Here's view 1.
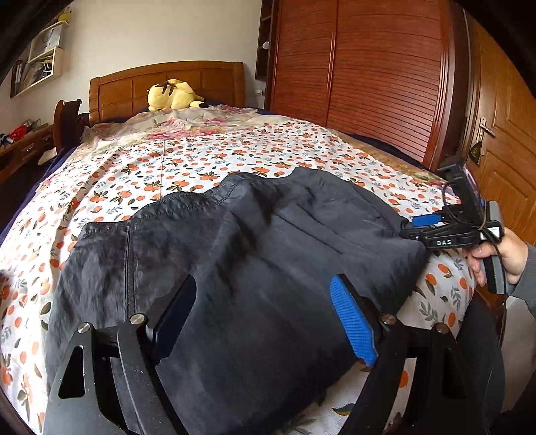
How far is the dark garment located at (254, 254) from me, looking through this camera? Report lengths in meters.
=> 0.216 m.
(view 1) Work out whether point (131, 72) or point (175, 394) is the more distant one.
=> Point (131, 72).
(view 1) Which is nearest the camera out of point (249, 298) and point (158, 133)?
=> Point (249, 298).
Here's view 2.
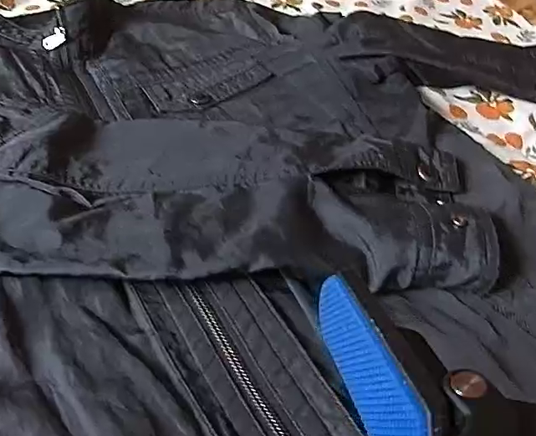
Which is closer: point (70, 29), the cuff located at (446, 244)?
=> The cuff located at (446, 244).
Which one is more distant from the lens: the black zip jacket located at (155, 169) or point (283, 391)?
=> The black zip jacket located at (155, 169).
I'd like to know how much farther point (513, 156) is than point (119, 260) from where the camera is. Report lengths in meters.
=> 0.139 m.
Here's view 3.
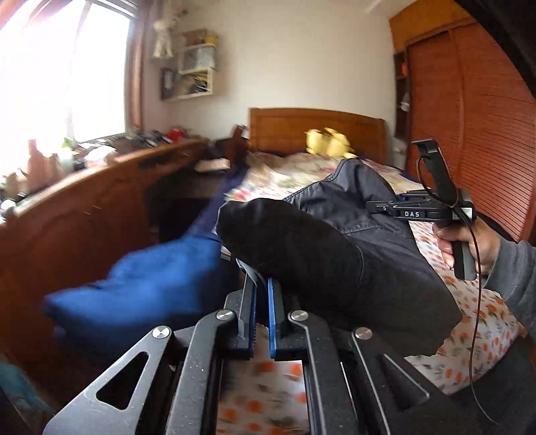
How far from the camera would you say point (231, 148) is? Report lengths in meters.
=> 1.221 m.
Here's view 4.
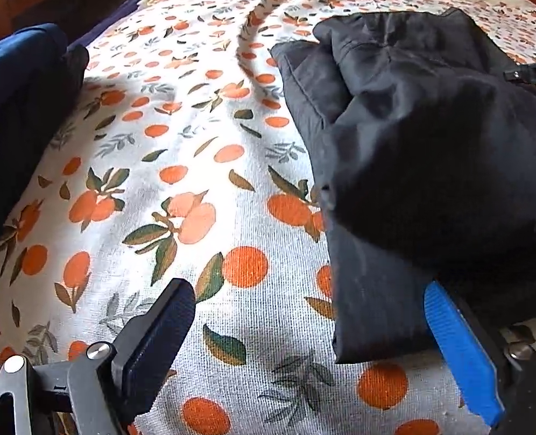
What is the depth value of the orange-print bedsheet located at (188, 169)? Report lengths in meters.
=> 0.206 m.
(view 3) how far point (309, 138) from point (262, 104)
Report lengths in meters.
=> 0.593 m.
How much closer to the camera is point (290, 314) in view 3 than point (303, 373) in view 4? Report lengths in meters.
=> 0.031 m.
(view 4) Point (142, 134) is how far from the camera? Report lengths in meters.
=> 0.244 m.
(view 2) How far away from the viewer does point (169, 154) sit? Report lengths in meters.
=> 0.340 m.
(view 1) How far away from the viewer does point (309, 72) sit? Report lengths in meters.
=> 1.032 m.
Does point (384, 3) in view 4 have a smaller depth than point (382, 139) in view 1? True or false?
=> True.
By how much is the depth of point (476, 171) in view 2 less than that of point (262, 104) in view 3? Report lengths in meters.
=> 1.405 m.
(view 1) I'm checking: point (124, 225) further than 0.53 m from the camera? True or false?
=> False.
